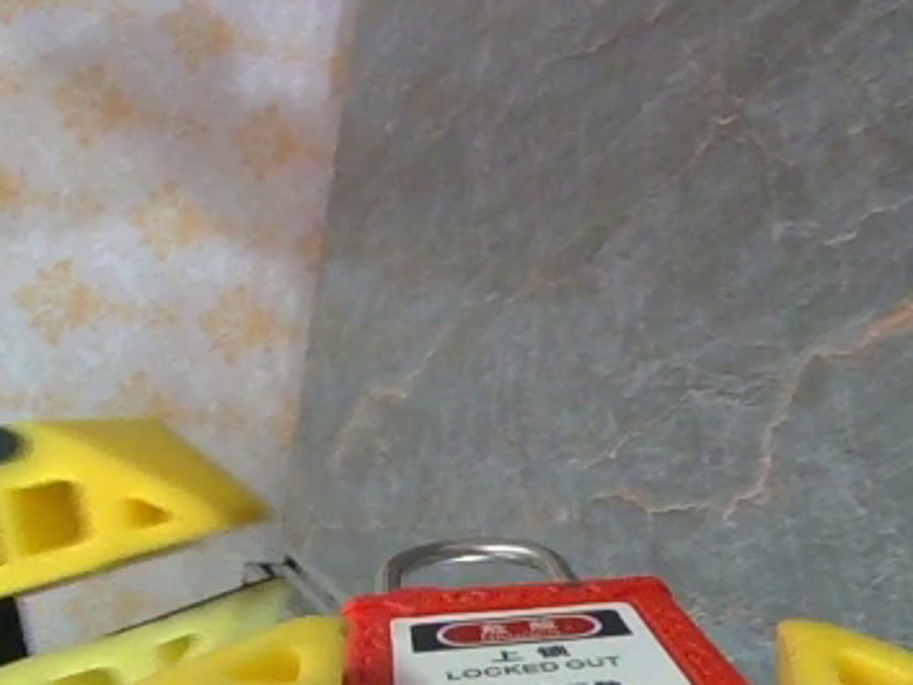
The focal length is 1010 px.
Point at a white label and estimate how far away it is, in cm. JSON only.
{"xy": [580, 663], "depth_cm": 8.8}
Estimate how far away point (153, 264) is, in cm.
73.4
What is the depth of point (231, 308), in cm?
76.2
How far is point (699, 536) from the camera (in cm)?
31.8
